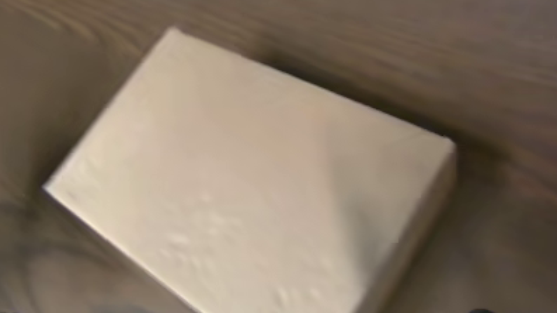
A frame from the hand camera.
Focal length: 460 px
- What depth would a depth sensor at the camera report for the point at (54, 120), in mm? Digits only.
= 444
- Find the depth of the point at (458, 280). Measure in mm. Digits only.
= 293
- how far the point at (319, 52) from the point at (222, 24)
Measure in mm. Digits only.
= 104
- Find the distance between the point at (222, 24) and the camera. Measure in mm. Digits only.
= 434
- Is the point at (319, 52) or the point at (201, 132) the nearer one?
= point at (201, 132)
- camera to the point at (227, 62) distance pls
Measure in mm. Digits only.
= 281
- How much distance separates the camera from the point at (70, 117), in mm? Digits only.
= 439
